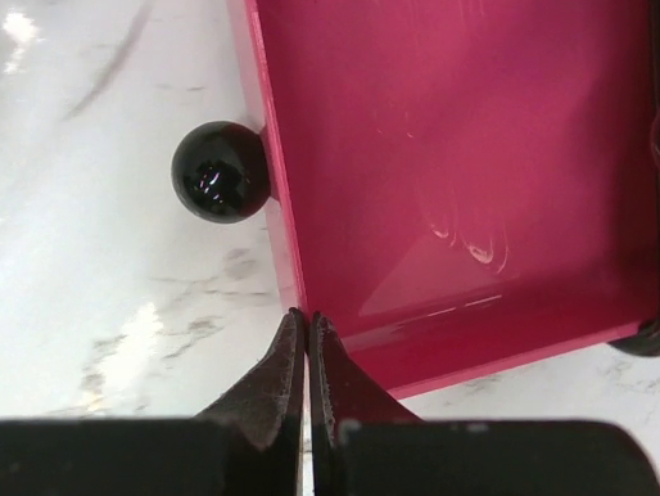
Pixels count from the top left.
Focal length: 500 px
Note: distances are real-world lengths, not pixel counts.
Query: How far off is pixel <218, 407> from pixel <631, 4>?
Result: 214 mm
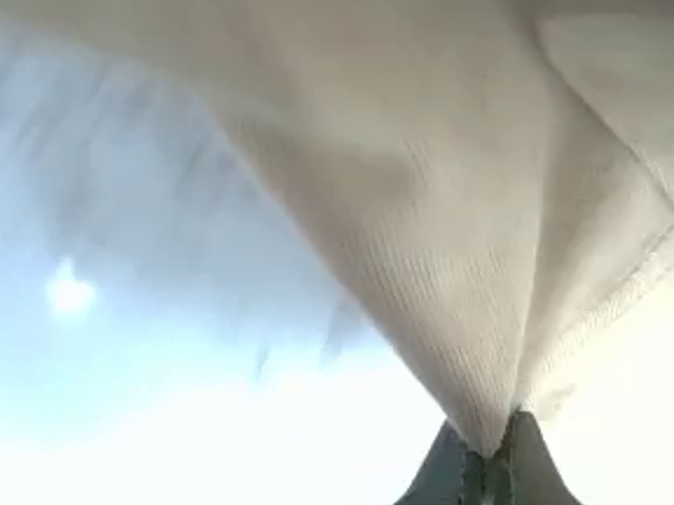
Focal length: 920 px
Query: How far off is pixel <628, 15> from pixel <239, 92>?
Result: 65 mm
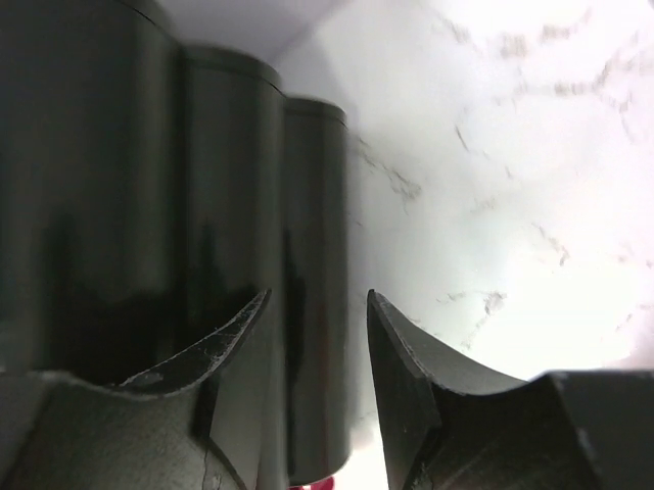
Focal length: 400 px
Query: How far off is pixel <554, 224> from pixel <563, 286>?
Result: 29 mm
